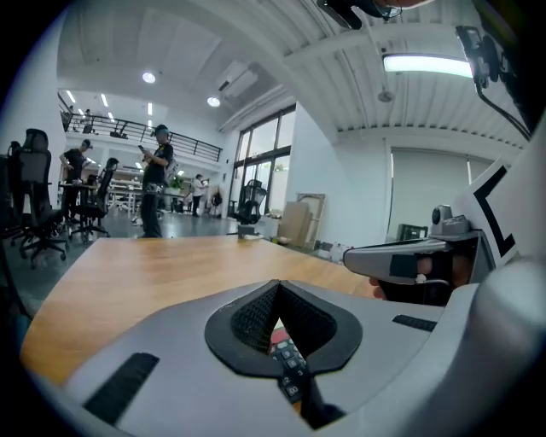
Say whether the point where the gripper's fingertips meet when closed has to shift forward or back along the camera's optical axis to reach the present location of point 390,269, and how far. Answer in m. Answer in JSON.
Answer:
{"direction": "back", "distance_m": 0.026}

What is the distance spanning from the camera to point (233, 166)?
18.185 ft

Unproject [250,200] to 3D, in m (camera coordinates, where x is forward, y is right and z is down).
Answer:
(2.367, -0.489, -0.307)

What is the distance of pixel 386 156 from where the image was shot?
6.205 ft

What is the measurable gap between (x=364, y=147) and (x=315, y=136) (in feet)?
4.094

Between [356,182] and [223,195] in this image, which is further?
[223,195]

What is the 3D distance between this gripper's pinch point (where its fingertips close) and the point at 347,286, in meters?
0.429

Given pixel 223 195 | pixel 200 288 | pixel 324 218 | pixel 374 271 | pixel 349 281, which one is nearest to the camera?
pixel 374 271

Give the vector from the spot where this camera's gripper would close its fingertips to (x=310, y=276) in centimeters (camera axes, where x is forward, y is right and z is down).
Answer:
(35.7, 12.2, 17.9)

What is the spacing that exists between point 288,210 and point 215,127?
6.005 m

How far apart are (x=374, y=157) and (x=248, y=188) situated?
2.531 metres

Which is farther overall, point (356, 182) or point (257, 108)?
point (257, 108)

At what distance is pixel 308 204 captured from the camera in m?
2.792

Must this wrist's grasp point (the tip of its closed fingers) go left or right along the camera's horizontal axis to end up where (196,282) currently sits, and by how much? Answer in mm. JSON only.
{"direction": "left", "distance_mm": 242}

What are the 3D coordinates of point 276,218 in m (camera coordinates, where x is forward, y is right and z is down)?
(3.022, 0.006, 0.056)

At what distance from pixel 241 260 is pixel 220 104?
21.876ft

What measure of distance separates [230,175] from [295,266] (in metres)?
5.860

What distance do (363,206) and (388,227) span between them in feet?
2.029

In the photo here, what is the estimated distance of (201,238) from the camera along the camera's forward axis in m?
0.740

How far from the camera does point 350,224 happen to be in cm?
230.7

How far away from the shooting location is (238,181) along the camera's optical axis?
5.355 m

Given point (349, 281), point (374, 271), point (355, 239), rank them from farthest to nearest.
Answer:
point (355, 239)
point (349, 281)
point (374, 271)

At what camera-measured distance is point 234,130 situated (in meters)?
5.562

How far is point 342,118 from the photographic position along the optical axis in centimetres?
198.3

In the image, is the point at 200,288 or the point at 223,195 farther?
the point at 223,195

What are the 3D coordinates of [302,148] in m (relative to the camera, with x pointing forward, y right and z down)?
(3.085, 0.668, -1.753)

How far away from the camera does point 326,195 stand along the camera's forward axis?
8.733 ft
